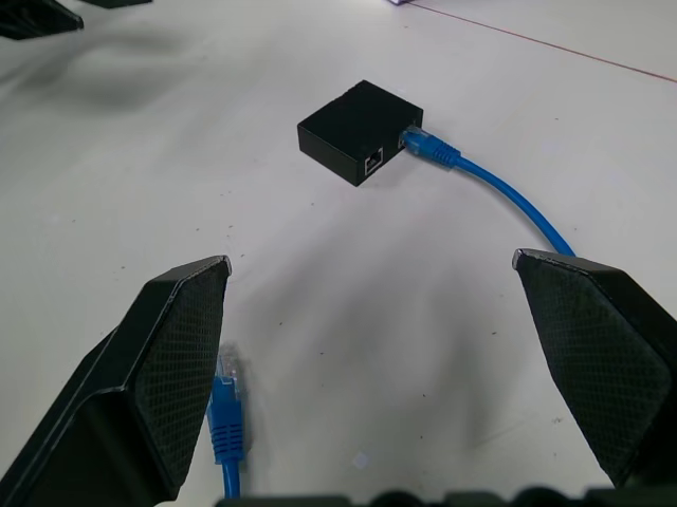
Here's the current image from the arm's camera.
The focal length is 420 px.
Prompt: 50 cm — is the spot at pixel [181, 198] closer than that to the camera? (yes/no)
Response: yes

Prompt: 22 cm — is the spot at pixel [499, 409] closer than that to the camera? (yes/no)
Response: yes

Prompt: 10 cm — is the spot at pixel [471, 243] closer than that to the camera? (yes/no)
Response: no

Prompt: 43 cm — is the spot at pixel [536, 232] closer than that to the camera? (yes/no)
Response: yes

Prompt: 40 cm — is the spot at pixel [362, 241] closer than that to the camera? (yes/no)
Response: yes

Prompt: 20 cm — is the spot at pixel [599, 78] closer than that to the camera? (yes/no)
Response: no

